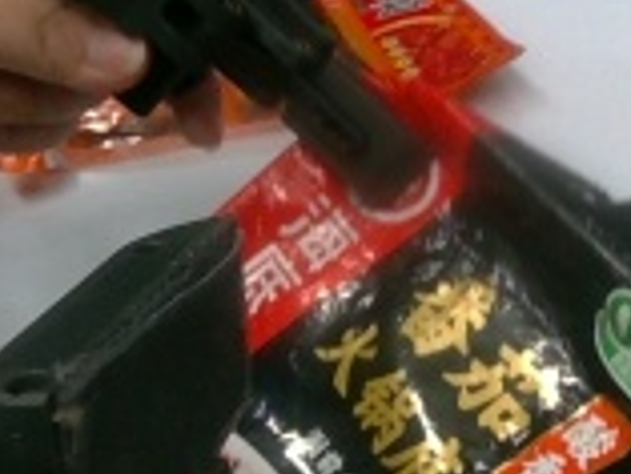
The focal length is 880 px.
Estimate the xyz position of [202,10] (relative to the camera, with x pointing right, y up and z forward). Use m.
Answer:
(-0.026, 0.055, 0.221)

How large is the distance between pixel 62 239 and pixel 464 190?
0.209 m

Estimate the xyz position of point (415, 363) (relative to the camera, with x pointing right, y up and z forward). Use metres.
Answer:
(0.026, -0.032, 0.222)

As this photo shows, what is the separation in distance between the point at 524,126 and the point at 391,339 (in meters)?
0.233

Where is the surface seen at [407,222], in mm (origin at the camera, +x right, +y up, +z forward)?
(26, 4, 240)

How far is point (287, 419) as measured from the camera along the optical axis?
9.27 inches

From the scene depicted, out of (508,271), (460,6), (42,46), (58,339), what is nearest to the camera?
(58,339)

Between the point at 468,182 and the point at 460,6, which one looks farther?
the point at 460,6

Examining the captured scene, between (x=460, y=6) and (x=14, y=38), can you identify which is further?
(x=460, y=6)

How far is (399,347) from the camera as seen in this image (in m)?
0.225

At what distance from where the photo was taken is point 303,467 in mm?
229

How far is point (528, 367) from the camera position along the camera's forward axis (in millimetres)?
209

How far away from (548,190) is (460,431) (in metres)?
0.063

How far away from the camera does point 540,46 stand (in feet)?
1.610

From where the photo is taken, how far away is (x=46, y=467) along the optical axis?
6.9cm

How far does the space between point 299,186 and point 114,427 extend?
19.1cm

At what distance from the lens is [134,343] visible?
0.248 feet

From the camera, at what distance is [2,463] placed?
6.9cm

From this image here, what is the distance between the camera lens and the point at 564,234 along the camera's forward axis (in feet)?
0.673

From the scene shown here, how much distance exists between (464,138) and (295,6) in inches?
2.49

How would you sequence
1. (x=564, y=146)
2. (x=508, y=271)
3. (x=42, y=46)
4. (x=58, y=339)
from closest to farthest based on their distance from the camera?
(x=58, y=339) < (x=508, y=271) < (x=42, y=46) < (x=564, y=146)

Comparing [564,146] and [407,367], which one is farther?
[564,146]

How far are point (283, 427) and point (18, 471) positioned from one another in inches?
6.69
